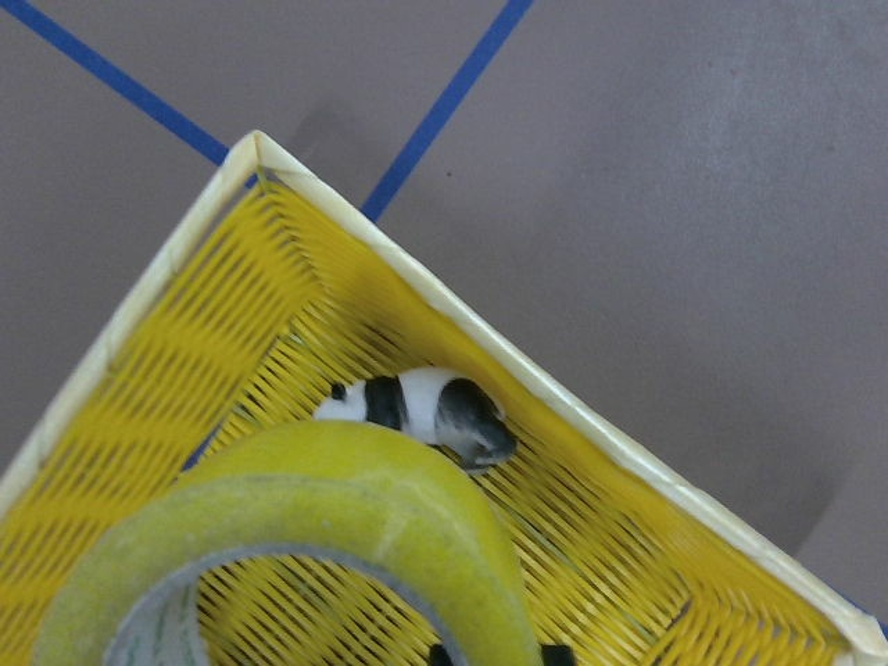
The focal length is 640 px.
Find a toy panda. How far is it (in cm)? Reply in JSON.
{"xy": [436, 405], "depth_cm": 26.5}
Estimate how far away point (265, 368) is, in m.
0.300
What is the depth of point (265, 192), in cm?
25.2
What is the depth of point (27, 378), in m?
0.319
